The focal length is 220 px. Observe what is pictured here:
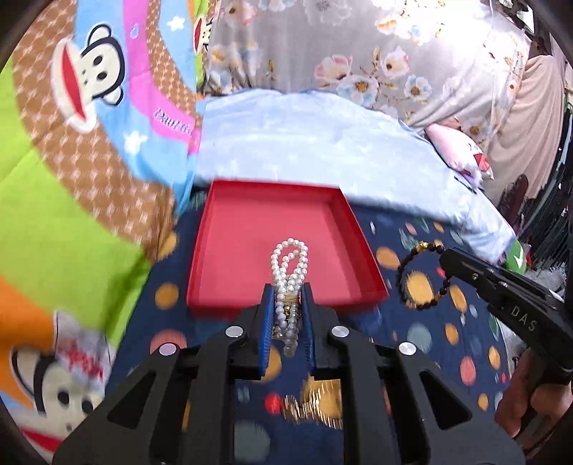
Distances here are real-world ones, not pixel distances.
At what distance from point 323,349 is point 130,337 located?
0.26m

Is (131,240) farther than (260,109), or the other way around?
(260,109)

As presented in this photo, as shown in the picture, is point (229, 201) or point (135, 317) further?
point (229, 201)

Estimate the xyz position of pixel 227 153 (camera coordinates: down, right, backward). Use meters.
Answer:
(-0.178, -0.132, -0.461)

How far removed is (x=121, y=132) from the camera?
296mm

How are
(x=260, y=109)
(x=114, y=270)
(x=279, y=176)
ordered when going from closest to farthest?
(x=114, y=270)
(x=279, y=176)
(x=260, y=109)

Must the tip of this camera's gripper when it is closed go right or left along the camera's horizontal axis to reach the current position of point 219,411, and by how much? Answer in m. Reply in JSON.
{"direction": "left", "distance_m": 0.016}

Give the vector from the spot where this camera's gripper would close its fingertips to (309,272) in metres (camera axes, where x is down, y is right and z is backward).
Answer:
(0.024, 0.034, -0.191)

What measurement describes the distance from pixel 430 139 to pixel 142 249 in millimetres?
1365

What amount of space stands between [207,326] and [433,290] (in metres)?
0.37

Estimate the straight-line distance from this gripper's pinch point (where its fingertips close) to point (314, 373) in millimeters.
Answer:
70

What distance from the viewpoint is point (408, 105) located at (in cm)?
94.2

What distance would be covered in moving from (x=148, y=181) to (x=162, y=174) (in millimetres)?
29

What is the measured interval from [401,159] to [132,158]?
795 millimetres

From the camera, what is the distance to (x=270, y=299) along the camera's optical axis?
102mm

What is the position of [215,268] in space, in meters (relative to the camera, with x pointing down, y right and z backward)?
(0.052, -0.101, -0.298)

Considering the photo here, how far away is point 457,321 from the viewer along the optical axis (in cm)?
28.5

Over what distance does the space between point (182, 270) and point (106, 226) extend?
0.421 feet

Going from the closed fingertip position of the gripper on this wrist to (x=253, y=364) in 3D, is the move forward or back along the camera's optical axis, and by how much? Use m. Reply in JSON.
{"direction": "back", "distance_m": 0.068}

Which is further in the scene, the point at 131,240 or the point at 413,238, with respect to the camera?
the point at 413,238

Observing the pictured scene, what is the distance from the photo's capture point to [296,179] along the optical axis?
0.44m

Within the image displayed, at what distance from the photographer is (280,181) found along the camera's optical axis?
0.40 meters

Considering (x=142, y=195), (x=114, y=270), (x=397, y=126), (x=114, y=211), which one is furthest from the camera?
(x=397, y=126)

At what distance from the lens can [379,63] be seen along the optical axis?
779mm

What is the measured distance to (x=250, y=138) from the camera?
0.53 m

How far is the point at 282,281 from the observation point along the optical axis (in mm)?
125

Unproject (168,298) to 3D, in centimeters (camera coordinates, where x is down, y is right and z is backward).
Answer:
(8.7, -15.5, -25.0)
